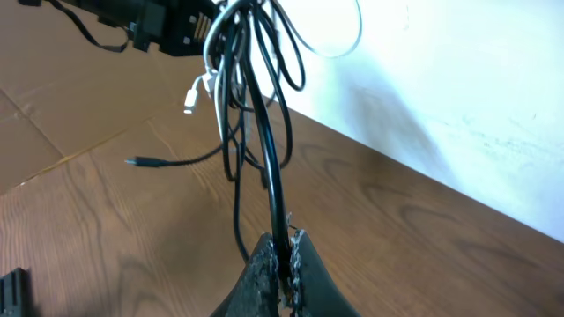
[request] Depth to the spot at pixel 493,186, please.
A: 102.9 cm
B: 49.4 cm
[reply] B: 49.4 cm
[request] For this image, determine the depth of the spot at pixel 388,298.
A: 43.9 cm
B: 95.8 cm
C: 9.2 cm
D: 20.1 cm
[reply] A: 43.9 cm
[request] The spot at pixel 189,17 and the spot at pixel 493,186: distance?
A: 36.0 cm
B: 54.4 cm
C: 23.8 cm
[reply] B: 54.4 cm
